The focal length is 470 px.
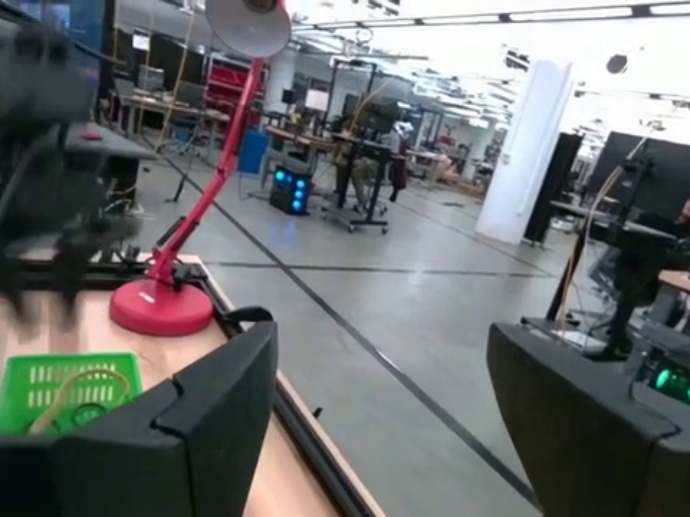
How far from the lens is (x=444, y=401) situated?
237.0 centimetres

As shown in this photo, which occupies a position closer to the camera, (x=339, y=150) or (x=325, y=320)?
(x=325, y=320)

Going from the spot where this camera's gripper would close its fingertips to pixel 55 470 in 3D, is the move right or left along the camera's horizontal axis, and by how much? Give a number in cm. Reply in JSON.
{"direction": "left", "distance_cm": 3.2}

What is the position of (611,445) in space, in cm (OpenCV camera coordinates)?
(3.7, 2.6, 6.5)

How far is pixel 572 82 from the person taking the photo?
16.653 ft

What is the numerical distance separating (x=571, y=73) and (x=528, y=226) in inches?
70.05

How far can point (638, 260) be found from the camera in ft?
9.632

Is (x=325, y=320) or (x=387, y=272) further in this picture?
(x=387, y=272)

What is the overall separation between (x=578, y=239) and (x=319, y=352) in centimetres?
190.5

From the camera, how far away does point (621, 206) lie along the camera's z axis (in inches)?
110.91

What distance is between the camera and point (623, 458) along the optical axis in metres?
0.063

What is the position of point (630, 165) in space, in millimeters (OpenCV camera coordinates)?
(1715, -558, 2817)

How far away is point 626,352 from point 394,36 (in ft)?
13.950

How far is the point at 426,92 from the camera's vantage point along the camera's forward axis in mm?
5740

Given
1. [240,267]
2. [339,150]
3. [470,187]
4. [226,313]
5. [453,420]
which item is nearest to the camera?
[226,313]

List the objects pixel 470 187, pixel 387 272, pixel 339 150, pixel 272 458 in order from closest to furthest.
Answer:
pixel 272 458 < pixel 387 272 < pixel 339 150 < pixel 470 187

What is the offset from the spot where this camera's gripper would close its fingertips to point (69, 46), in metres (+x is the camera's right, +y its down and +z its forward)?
(-0.223, -0.184, 0.249)

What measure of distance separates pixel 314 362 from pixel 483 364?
113.7cm

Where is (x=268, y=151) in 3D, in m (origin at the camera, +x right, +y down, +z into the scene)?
(-1.006, -1.395, 6.090)

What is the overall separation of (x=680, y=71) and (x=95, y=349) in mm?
5853

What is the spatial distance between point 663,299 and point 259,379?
3.133 m

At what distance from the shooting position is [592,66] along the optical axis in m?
5.112

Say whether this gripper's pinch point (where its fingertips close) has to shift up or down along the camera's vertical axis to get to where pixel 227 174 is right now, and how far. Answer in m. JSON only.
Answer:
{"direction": "up", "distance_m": 0.162}

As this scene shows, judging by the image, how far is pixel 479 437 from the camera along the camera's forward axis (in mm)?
2141

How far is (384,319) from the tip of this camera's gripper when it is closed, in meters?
3.117

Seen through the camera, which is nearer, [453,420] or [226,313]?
[226,313]

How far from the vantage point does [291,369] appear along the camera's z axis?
2288mm
